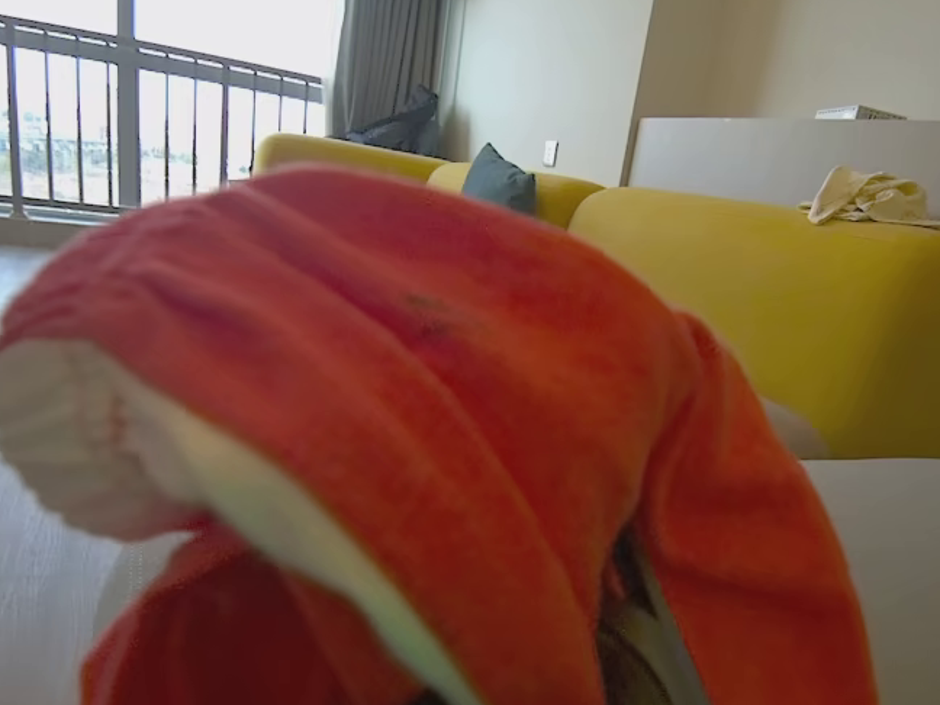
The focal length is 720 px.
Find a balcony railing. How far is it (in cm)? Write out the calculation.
Position in the image: (12, 108)
Opposite edges: (54, 205), (85, 30)
Span in the image = sqrt((85 - 54)^2 + (205 - 30)^2) = 178 px
True span: about 76.0 cm
Distance = focal length * true span / span in the image = 720 * 76.0 / 178 = 307.4 cm
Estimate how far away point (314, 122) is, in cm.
351.5
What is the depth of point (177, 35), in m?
3.18
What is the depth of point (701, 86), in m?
2.22
